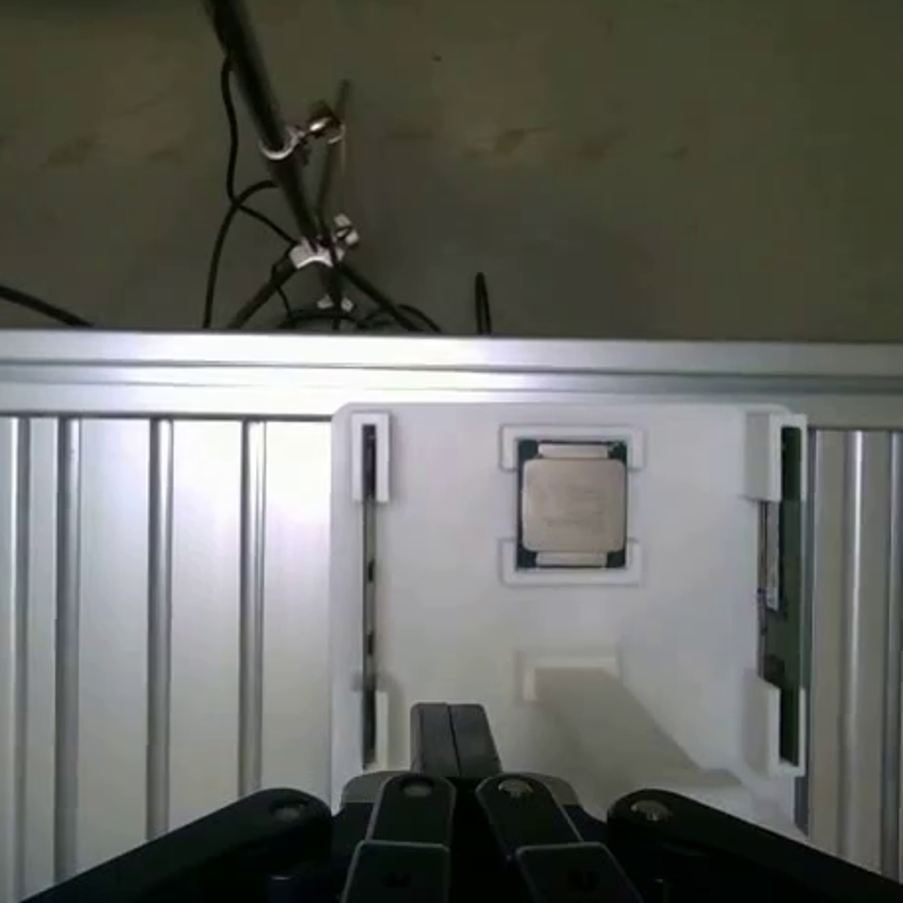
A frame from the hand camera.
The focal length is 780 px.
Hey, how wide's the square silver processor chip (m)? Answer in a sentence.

The width across the square silver processor chip works out to 0.042 metres.

